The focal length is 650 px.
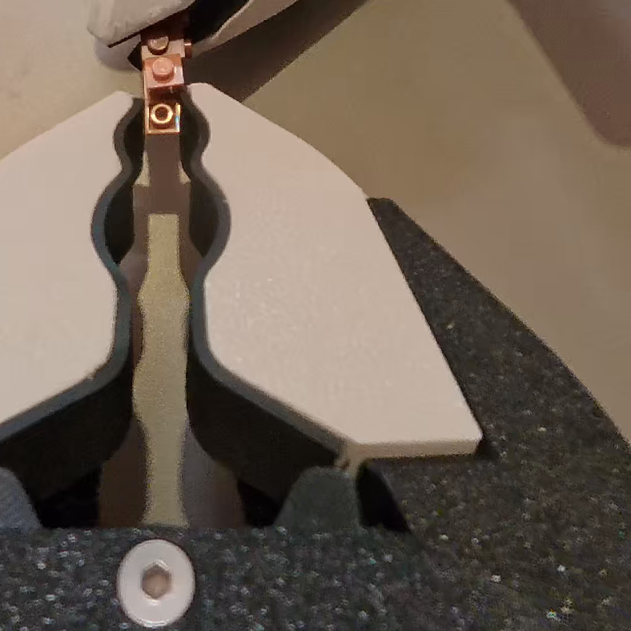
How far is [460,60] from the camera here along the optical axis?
19.6 centimetres

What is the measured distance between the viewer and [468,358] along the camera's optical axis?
0.266 ft

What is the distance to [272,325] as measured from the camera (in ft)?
0.260

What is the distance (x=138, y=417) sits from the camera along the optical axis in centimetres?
16.2

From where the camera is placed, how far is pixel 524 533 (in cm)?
6.9

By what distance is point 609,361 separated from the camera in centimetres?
19.6

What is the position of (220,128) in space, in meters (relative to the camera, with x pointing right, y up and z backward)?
(-0.016, 0.032, -0.106)

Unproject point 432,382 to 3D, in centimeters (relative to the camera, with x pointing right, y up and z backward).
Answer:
(1.1, -0.6, -7.8)

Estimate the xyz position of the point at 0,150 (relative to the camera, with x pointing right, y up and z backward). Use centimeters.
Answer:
(-8.6, 4.3, -15.7)

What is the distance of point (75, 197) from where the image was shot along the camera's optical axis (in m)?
0.089

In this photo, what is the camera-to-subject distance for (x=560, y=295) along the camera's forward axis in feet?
0.638

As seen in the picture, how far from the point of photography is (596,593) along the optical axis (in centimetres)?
6.7
